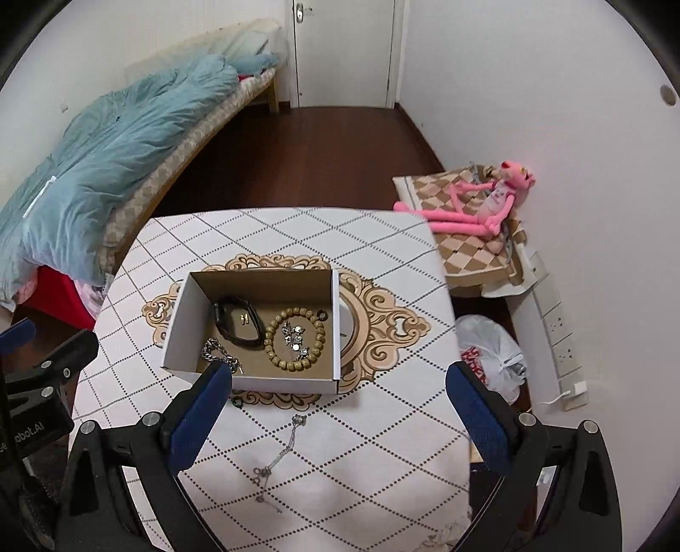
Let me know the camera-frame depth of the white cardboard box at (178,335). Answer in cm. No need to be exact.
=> The camera is 25 cm from the white cardboard box at (178,335).
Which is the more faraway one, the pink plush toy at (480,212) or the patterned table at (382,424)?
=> Probably the pink plush toy.
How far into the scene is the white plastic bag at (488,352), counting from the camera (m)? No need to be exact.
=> Depth: 0.58 m.
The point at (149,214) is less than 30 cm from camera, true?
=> no
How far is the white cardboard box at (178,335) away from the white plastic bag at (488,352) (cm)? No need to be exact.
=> Roughly 66 cm in a straight line.
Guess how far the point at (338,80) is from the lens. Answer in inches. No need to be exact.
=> Roughly 69 in.
